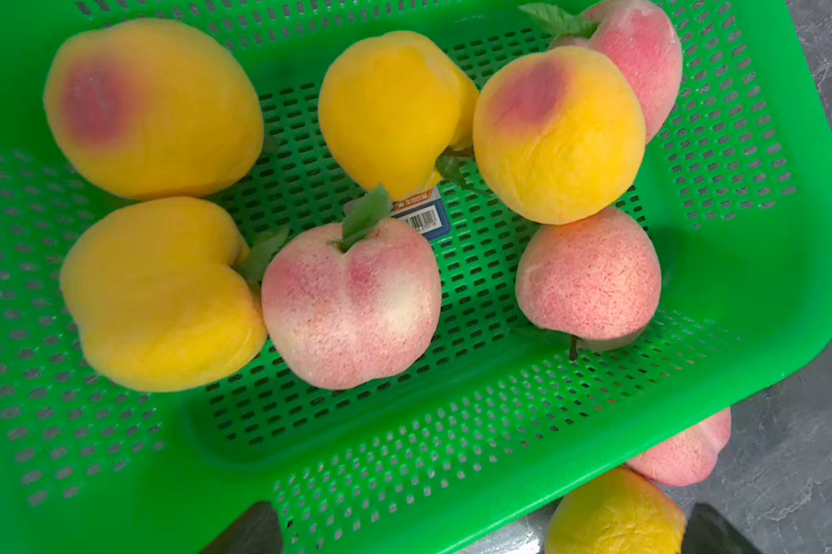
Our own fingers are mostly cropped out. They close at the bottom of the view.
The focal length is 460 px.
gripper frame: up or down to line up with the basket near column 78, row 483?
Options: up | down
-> down
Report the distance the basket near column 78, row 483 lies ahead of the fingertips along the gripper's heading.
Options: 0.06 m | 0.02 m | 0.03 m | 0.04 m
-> 0.06 m
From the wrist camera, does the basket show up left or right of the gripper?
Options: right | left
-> left
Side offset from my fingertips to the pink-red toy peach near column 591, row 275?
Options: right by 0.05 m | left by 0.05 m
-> right by 0.05 m
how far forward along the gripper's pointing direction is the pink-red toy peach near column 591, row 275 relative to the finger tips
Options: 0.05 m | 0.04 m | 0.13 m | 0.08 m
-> 0.13 m
